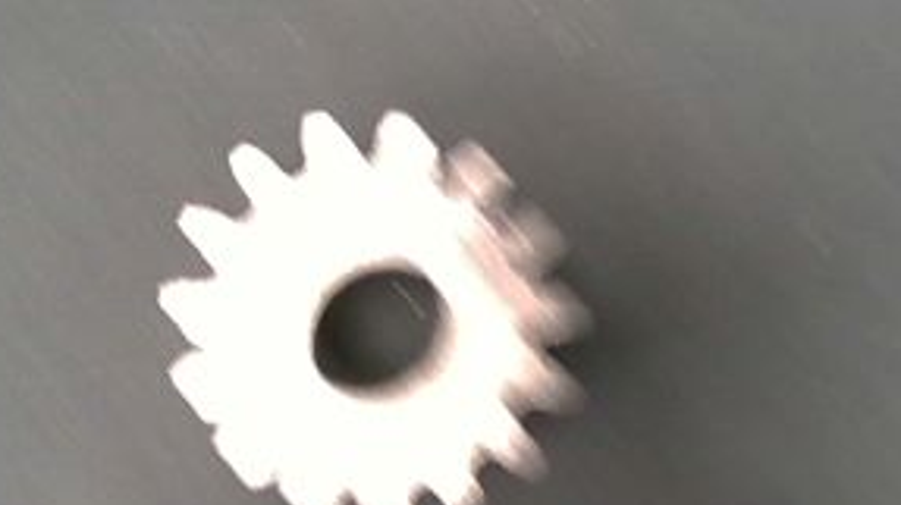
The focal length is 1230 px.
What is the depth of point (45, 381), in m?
0.143
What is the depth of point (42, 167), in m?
0.141
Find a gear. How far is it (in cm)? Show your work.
Position in the image: (406, 208)
Endpoints: (234, 150), (483, 462)
Size in pixels = √((483 − 234)² + (462 − 150)²) = 399 px
Physical size ≈ 4.1 cm
Depth = focal length × physical size / size in pixels = 1230 × 4.1 / 399 = 12.6 cm
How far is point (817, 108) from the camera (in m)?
0.146
